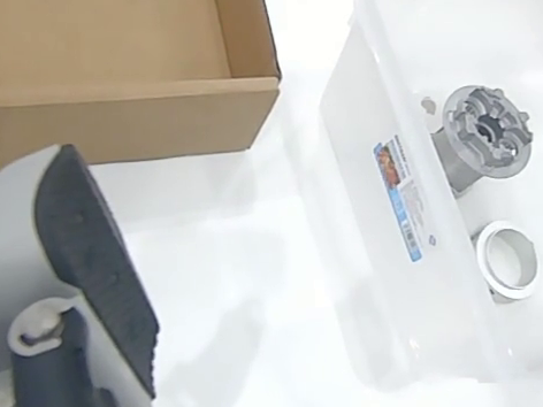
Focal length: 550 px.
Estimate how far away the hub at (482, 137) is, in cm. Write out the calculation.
Physical size ≈ 5.5 cm
Endpoints: (465, 87), (497, 178)
Apparent size = √((497 − 465)² + (178 − 87)²) = 96 px
Depth = focal length × physical size / apparent size = 550 × 5.5 / 96 = 31.5 cm
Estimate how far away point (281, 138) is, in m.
0.32
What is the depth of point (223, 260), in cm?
28.4
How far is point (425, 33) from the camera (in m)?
0.32
